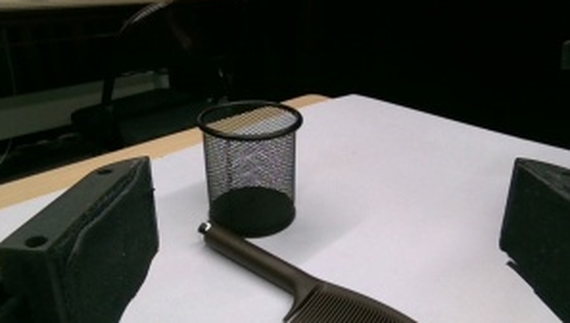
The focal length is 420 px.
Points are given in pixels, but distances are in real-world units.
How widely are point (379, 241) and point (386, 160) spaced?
0.558 ft

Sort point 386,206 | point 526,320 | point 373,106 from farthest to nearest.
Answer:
point 373,106 > point 386,206 > point 526,320

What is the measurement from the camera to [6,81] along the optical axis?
170.5cm

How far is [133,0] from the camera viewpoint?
4.062 ft

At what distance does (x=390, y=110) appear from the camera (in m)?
0.684

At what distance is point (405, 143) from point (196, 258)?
34.2cm

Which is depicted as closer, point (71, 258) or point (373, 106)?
point (71, 258)

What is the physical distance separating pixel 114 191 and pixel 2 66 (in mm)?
1959

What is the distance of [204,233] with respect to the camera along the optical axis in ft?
1.129

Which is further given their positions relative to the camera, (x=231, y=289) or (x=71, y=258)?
(x=231, y=289)

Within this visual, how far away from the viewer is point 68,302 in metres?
0.067

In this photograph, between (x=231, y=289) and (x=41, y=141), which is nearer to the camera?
(x=231, y=289)

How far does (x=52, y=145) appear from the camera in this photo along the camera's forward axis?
203.1 cm

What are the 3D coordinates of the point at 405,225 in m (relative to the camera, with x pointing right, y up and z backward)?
(0.115, -0.061, -0.386)

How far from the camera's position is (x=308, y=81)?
5.072 feet

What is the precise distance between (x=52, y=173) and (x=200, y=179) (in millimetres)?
195

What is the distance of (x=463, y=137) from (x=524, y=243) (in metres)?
0.537

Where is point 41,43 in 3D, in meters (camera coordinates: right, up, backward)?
(-0.965, 0.467, -1.699)

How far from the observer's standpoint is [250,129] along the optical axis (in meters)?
0.396

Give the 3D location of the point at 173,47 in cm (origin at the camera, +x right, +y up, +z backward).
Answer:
(-28.0, 28.8, -107.5)

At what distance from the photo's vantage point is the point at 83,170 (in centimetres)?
52.3

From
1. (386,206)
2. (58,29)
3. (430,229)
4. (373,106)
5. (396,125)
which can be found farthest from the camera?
(58,29)

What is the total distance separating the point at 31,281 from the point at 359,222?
34.6 centimetres
